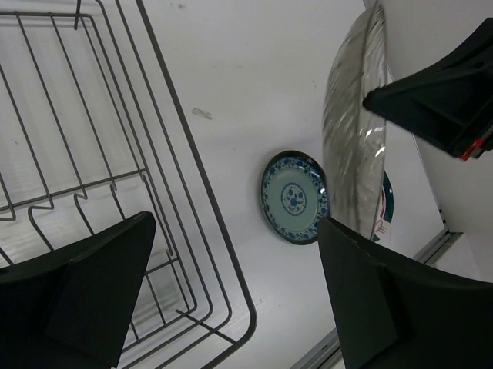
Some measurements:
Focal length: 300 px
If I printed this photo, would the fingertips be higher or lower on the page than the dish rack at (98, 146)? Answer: lower
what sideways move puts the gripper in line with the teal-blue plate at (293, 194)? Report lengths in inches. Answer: right by 3.2 inches
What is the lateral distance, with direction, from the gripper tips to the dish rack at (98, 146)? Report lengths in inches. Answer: left by 6.5 inches
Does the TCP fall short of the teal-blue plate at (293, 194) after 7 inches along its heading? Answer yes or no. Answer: yes
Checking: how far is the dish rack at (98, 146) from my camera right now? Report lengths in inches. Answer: 13.6 inches
